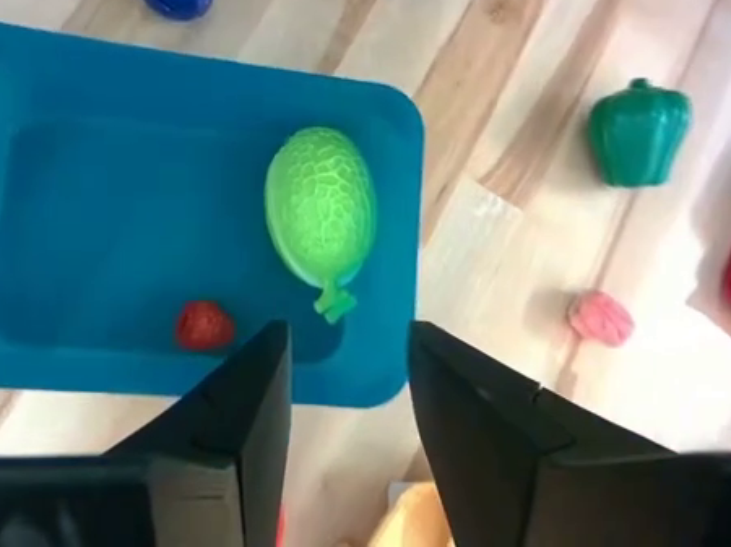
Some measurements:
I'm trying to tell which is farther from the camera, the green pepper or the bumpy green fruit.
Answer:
The green pepper
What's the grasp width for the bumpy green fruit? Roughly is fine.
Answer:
Roughly 5 cm
